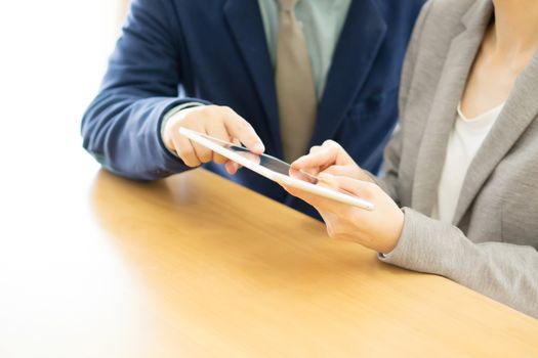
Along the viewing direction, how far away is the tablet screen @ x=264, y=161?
Around 0.920 m.
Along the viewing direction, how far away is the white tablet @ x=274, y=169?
Around 0.887 m.
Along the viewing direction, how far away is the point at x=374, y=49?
Around 1.218 m.
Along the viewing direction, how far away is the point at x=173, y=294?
Around 0.870 m.
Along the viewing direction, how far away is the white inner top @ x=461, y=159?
Around 1.073 m.
